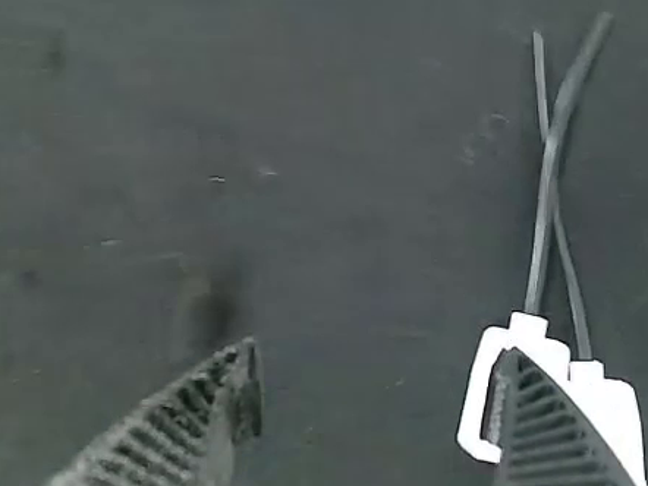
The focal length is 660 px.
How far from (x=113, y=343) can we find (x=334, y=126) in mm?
118

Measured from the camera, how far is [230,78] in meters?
0.256

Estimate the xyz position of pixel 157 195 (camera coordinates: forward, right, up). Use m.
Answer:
(0.253, -0.063, 0.018)

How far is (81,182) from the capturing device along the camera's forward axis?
250mm

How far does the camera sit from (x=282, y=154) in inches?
10.13

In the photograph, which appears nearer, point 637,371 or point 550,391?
point 550,391

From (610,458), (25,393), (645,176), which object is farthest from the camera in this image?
(645,176)

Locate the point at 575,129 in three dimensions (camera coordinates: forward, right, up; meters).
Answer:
(0.265, 0.099, 0.045)

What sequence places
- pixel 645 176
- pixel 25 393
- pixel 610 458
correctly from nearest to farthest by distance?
pixel 610 458
pixel 25 393
pixel 645 176

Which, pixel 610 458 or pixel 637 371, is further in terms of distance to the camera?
pixel 637 371

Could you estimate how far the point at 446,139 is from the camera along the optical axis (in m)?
0.262

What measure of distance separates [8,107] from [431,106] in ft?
0.525

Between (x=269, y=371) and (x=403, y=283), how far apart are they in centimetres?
6.2

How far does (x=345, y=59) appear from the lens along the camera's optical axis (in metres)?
0.260

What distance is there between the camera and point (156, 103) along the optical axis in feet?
0.832

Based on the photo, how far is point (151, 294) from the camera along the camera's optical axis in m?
0.251

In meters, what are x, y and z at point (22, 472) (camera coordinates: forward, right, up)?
(0.245, -0.112, -0.085)

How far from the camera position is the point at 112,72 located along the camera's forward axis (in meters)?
0.253

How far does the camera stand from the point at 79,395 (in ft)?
0.813

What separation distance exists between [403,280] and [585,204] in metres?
0.078

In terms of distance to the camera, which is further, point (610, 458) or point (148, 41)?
point (148, 41)

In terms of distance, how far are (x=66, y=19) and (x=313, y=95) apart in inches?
3.79

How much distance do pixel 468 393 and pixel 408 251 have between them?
0.197 feet
